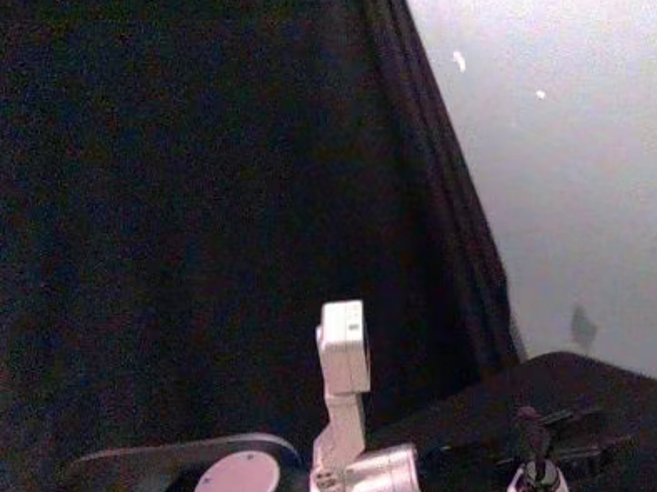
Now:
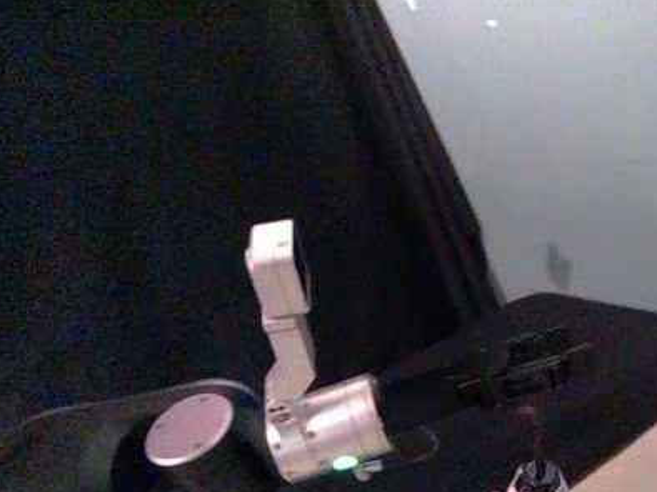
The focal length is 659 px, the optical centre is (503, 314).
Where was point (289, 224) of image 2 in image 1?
[359, 307]
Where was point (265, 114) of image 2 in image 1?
[312, 158]
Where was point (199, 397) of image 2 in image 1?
[246, 454]
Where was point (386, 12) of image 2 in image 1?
[436, 72]
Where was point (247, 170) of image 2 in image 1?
[289, 211]
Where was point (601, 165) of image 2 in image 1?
[637, 241]
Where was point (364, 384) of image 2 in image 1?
[407, 454]
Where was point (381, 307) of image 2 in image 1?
[404, 352]
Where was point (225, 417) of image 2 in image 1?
[272, 478]
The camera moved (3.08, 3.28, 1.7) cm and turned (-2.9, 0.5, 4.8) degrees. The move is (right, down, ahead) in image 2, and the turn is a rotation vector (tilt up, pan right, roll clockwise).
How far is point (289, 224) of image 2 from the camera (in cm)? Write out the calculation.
Match in image 1: (359, 307)
Lens distortion: small
Without the rotation = (359, 307) rotated by (2.9, -0.5, -4.8) degrees = (351, 286)
Disparity in x = 351 − 289 = 62 px
Pixels from centre = 351 − 503 = -152 px
Depth = (focal length × move right − pixels from centre × move ahead) / disparity = (659 × 3.08 − (-152) × 1.7) / 62 = (2029.72 − (-258.4)) / 62 = 2288.12 / 62 = 36.9 cm
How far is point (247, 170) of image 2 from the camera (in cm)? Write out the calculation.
Match in image 1: (289, 211)
Lens distortion: small
Without the rotation = (289, 211) rotated by (2.9, -0.5, -4.8) degrees = (271, 195)
Disparity in y = 195 − 170 = 25 px
Pixels from centre = 195 − 314 = -119 px
Depth = (focal length × move down − pixels from centre × move ahead) / disparity = (659 × 3.28 − (-119) × 1.7) / 25 = (2161.52 − (-202.3)) / 25 = 2363.82 / 25 = 94.6 cm
